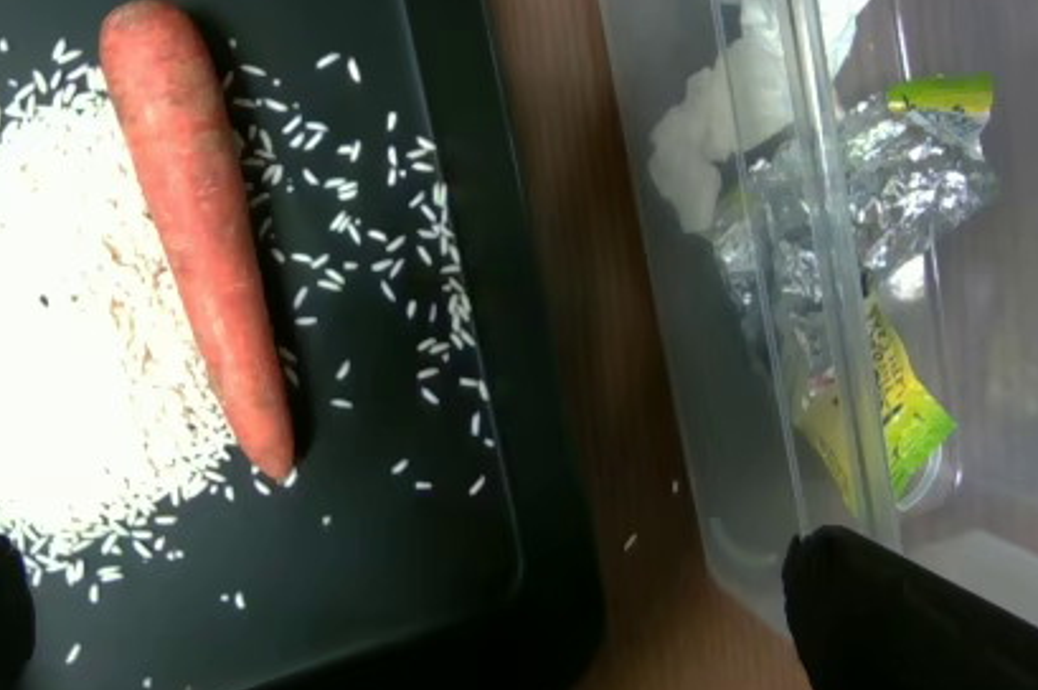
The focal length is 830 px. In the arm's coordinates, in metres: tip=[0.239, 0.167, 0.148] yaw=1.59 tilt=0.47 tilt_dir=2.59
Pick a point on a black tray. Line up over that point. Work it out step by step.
Black tray: at (414, 625)
Spot straight below the gripper: (267, 374)
Offset right in the image ≈ 0.049 m
Offset up in the image ≈ -0.087 m
Image right, in the arm's axes = (cos(yaw), sin(yaw)) = (cos(1.59), sin(1.59)) = (-0.019, 1.000)
Image up, in the arm's axes = (-sin(yaw), cos(yaw)) = (-1.000, -0.019)
Move = offset right * image right + offset up * image up = 0.049 * (-0.019, 1.000) + (-0.087) * (-1.000, -0.019) = (0.086, 0.051) m
Goal = tip + move = (0.239, 0.167) + (0.086, 0.051) = (0.325, 0.218) m
Distance to move = sqrt(0.086^2 + 0.051^2) = 0.100 m
Lined up before moving (within 0.02 m)? 0.100 >= 0.02, so no
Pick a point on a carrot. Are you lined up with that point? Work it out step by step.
Carrot: at (156, 57)
Spot straight below the gripper: (267, 374)
Offset right in the image ≈ -0.028 m
Offset up in the image ≈ 0.086 m
Image right, in the arm's axes = (cos(yaw), sin(yaw)) = (cos(1.59), sin(1.59)) = (-0.019, 1.000)
Image up, in the arm's axes = (-sin(yaw), cos(yaw)) = (-1.000, -0.019)
Move = offset right * image right + offset up * image up = -0.028 * (-0.019, 1.000) + 0.086 * (-1.000, -0.019) = (-0.085, -0.030) m
Goal = tip + move = (0.239, 0.167) + (-0.085, -0.030) = (0.154, 0.137) m
Distance to move = sqrt((-0.085)^2 + (-0.030)^2) = 0.090 m
Lined up (within 0.02 m)? 0.090 >= 0.02, so no
